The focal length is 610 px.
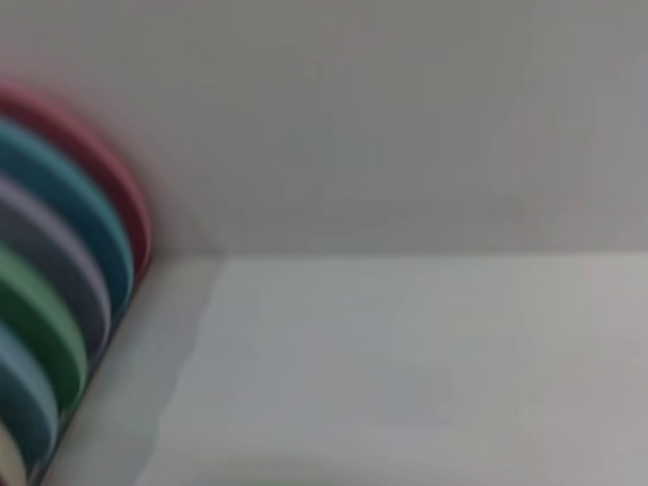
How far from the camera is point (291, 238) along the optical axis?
43.8cm

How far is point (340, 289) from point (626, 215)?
0.188 meters

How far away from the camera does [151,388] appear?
41.5 centimetres

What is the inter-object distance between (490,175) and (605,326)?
0.369 feet

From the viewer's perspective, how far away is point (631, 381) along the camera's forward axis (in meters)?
0.340

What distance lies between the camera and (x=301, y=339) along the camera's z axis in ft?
1.353

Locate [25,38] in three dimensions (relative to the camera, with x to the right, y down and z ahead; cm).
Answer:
(-17.5, -11.8, 35.4)

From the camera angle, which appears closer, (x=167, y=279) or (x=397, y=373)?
(x=397, y=373)

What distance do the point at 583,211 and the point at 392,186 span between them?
0.384 ft

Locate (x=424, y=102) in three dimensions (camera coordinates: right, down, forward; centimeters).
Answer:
(5.1, -7.8, 33.7)

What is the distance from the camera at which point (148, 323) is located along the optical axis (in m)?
0.457

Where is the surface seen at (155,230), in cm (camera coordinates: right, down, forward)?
(-12.9, -1.0, 45.1)

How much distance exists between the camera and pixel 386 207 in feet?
1.311

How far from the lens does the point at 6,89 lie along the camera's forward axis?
37.0cm

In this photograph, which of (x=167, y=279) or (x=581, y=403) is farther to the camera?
(x=167, y=279)

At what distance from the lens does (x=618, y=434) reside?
32.2 centimetres

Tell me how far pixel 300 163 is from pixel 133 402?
0.635 feet

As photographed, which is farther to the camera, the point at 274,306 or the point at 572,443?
the point at 274,306

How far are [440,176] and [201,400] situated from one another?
209 millimetres

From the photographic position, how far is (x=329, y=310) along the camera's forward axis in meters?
0.423

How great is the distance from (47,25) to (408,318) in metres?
0.275
